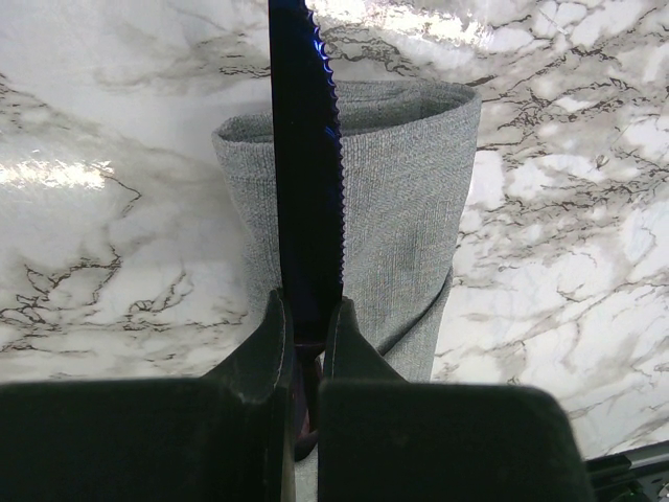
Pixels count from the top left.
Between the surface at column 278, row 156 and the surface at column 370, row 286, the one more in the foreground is the surface at column 278, row 156.
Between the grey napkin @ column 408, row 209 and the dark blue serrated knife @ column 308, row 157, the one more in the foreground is the dark blue serrated knife.
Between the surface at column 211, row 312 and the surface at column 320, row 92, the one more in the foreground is the surface at column 320, row 92.
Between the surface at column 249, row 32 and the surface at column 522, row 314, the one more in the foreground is the surface at column 249, row 32.
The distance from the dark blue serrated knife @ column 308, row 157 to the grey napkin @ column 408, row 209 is 0.054 meters.
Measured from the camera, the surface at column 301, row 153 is 0.105 meters away.
